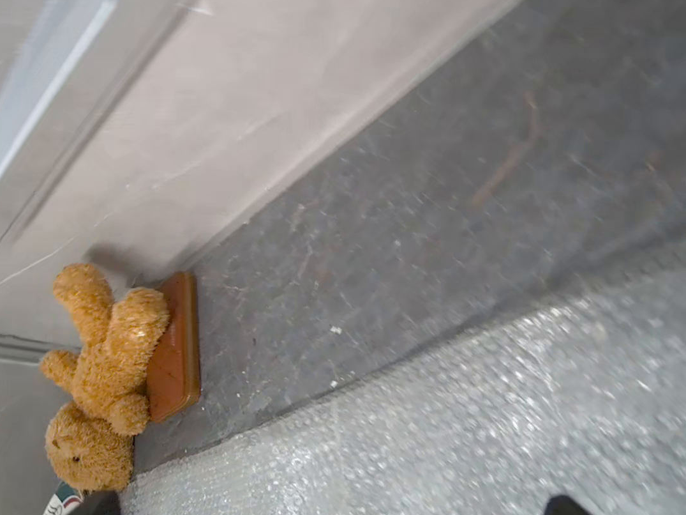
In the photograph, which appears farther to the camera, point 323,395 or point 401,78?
point 401,78

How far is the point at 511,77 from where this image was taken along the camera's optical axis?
1.400 feet

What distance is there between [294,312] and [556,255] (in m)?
0.289

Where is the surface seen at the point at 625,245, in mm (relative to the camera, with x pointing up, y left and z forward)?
(8, -208, 317)

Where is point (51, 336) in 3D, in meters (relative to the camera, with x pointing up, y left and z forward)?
(-0.146, 0.575, 0.840)

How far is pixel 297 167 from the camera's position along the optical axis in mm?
599

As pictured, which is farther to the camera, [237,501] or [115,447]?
[115,447]

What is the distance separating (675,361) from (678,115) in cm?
17.1

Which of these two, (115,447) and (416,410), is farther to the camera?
(115,447)

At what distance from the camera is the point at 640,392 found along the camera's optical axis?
284 mm

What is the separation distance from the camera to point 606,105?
0.359m

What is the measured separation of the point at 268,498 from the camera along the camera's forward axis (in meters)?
0.444

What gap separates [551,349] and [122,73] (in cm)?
48.3

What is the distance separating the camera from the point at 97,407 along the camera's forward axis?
0.594 metres

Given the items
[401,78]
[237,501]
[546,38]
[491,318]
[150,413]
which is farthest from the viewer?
[150,413]

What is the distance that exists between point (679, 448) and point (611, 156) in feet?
0.658

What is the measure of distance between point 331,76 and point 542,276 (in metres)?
0.325

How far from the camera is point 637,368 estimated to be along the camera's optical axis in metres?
0.289

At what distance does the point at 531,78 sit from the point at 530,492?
0.336 m

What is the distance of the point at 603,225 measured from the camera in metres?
0.330

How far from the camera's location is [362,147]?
0.527 metres

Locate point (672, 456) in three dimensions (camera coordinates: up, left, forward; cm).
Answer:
(-11.5, -20.5, 26.4)

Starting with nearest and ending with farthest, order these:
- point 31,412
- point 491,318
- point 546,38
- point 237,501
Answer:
point 491,318
point 546,38
point 237,501
point 31,412
